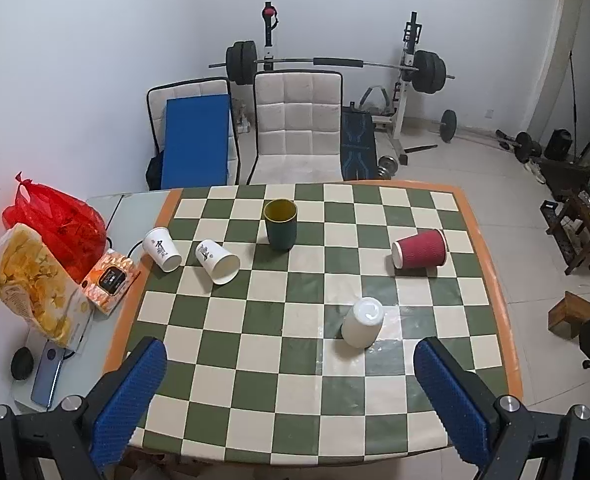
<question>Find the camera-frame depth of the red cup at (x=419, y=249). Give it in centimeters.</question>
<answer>Measured from the camera, the red cup at (x=419, y=249) is 62.0 centimeters away.</answer>
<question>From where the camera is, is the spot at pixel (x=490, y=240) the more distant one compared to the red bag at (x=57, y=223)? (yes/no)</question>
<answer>Yes</answer>
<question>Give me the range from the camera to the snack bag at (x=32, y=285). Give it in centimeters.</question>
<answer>Along the camera's viewing axis, the snack bag at (x=32, y=285) is 40.4 centimeters out.</answer>
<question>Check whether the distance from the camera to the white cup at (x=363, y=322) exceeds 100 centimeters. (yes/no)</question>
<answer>No</answer>
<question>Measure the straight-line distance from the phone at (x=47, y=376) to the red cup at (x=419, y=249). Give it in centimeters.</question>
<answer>The 3D distance between the phone at (x=47, y=376) and the red cup at (x=419, y=249) comes to 90.4 centimeters.</answer>
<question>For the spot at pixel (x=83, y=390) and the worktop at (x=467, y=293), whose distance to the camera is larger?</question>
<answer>Between the spot at pixel (x=83, y=390) and the worktop at (x=467, y=293), the object deeper in the scene is the worktop at (x=467, y=293).</answer>
